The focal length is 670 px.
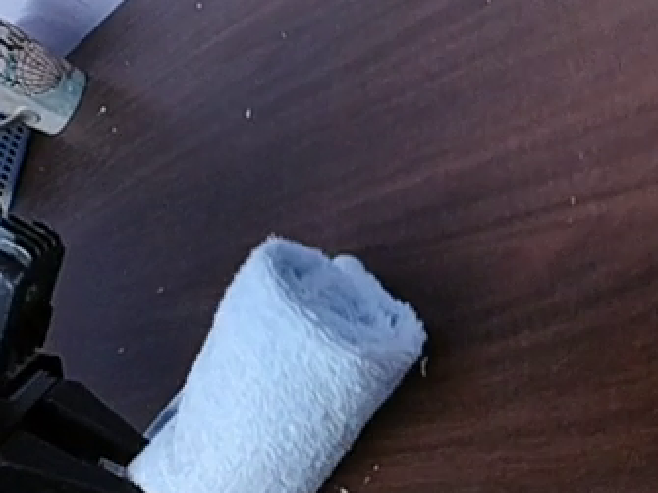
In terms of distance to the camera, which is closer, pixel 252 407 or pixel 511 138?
pixel 252 407

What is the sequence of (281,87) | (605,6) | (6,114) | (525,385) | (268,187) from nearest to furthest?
(525,385) < (605,6) < (268,187) < (281,87) < (6,114)

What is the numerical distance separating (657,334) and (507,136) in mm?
97

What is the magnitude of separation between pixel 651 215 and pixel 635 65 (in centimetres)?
5.8

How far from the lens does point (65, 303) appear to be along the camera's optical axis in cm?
46.9

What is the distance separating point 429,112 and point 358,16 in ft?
0.317

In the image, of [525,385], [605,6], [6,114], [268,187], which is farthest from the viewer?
[6,114]

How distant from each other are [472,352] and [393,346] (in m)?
0.031

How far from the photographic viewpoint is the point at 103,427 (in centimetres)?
24.9

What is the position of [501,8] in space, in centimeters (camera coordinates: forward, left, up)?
(26.5, -7.3, 10.1)

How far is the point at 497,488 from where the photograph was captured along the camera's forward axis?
7.52 inches

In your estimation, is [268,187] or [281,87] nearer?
[268,187]

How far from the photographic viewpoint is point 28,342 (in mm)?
237

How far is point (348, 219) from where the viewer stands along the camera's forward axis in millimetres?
284

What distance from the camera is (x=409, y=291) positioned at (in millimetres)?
245

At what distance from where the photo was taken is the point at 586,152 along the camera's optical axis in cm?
21.2

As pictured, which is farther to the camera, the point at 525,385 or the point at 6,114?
the point at 6,114

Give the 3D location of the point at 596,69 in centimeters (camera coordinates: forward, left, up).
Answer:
(22.0, -9.5, 6.4)

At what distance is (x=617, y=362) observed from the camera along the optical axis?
0.179 m

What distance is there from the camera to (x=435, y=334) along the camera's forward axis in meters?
0.230

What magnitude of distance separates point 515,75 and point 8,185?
602mm

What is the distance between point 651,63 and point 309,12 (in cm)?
22.4

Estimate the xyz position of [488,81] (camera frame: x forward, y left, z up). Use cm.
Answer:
(25.6, -6.3, 6.6)
